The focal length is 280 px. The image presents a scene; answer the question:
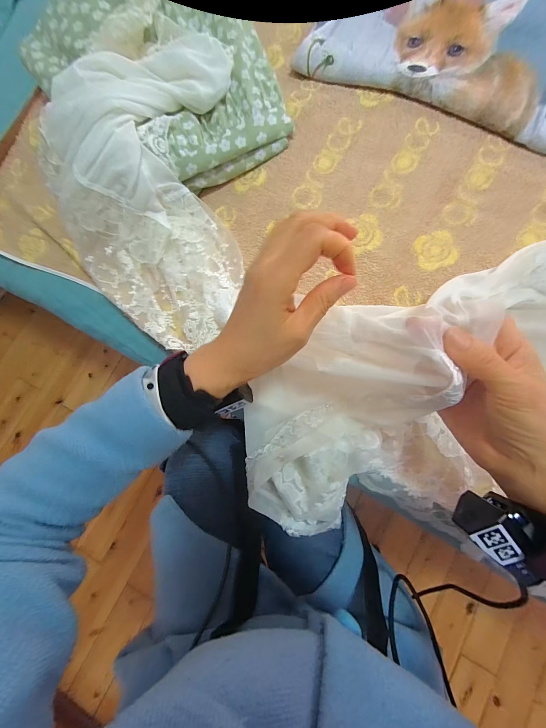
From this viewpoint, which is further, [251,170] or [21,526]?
[251,170]

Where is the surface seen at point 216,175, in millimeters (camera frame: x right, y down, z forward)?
(-77, -257, 382)

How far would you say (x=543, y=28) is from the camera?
0.36 meters

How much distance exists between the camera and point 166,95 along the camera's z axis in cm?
34.3

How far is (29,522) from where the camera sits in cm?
18.7

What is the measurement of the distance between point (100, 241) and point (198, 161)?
0.17m

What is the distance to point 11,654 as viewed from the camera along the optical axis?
0.14 m

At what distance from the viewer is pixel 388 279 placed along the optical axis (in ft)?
1.16

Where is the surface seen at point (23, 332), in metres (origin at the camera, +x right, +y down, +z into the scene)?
(-0.854, -0.105, 0.952)

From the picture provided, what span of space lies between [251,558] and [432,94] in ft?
2.17

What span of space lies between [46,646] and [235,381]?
18.5 centimetres

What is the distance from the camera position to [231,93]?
365 millimetres

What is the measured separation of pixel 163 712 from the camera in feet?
0.39

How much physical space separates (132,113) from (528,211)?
48.8cm

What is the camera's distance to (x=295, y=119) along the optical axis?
1.296ft

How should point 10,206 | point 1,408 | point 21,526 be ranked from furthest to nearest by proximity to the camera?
point 1,408, point 10,206, point 21,526

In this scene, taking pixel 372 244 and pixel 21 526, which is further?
pixel 372 244

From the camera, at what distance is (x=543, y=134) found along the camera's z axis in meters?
0.34

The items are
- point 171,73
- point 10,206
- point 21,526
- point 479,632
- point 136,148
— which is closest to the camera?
point 21,526

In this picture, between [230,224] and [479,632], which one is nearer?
[230,224]

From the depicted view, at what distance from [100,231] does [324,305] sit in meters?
0.36

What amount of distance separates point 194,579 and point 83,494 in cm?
22.7

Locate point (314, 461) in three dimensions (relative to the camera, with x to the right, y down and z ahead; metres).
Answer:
(0.045, 0.108, 0.306)
